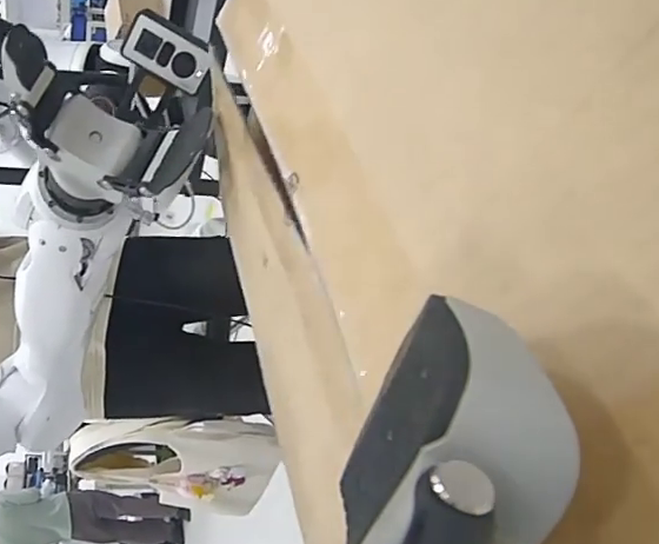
The camera depth at the spot at pixel (612, 420) is 10.9 centimetres.
Between the spot at pixel (514, 68) and the spot at pixel (221, 436), the lens is nearest to the spot at pixel (514, 68).
The spot at pixel (247, 41) has a depth from the camera of 31.2 centimetres.
The range from the camera to the spot at pixel (54, 299) is 50.0 centimetres.
The distance from the camera to the spot at pixel (34, 491) is 212.0 centimetres.
The real-world distance between the spot at pixel (221, 436) and the spot at pixel (54, 299) is approximately 91.7 centimetres.
Along the camera's viewing axis, the spot at pixel (508, 347) is 9.2 centimetres out.
